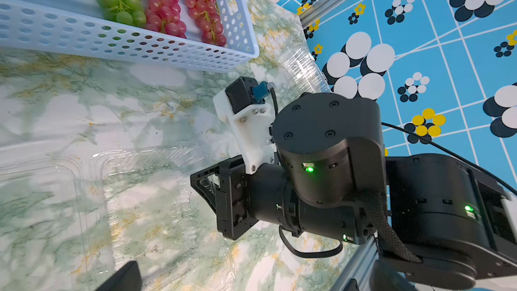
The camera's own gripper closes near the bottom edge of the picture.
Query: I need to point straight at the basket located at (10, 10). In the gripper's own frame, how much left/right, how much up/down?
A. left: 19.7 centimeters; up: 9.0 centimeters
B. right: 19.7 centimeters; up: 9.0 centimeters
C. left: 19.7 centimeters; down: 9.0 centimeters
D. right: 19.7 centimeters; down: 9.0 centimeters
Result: A
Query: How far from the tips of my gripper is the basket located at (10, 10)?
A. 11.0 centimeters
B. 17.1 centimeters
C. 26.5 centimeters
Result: C
